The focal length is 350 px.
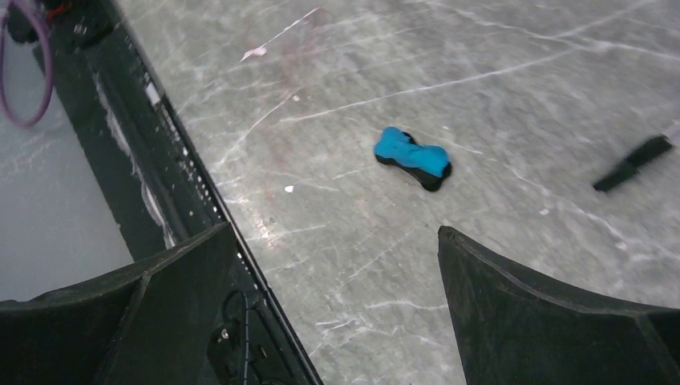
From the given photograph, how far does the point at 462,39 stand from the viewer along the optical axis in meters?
0.384

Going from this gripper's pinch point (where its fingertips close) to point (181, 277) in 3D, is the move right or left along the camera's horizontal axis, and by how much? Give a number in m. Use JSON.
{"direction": "left", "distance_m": 0.045}

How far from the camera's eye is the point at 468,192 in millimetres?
357

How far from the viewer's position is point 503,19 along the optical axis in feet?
1.249

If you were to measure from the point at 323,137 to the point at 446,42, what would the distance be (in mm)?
173

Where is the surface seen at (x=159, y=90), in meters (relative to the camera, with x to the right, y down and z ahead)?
(-0.238, -0.128, 0.439)

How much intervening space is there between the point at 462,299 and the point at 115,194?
438 mm

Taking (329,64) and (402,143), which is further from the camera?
(329,64)

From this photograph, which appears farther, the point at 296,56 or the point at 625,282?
the point at 296,56

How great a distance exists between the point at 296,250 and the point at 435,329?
163 mm

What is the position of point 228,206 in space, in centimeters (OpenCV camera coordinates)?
(-13.4, 1.8, 39.7)

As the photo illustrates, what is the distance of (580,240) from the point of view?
33.3 centimetres

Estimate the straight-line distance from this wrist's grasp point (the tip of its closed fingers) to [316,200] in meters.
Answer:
0.234

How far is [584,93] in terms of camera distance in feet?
1.162

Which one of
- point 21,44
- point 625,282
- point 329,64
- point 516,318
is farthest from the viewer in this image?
point 21,44

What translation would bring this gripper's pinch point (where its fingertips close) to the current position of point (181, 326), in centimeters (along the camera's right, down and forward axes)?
(-4.5, 2.3, -4.2)

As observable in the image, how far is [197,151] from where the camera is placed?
0.414 m

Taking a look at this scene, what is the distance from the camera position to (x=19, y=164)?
44.7 cm

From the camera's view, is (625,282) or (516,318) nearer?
(516,318)

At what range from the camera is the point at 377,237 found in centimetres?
36.5

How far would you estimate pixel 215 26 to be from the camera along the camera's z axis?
1.441 feet

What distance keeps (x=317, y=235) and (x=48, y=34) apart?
1.521 feet

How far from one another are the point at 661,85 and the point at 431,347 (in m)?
0.347

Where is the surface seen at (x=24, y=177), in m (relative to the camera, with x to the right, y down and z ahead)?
(-0.414, -0.017, 0.442)

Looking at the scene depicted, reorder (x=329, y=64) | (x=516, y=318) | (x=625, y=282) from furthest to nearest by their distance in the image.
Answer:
(x=329, y=64), (x=625, y=282), (x=516, y=318)

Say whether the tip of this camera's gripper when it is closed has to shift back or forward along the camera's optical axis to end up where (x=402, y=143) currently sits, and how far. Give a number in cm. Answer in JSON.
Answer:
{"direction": "forward", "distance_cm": 20.6}

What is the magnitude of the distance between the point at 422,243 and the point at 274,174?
0.179 m
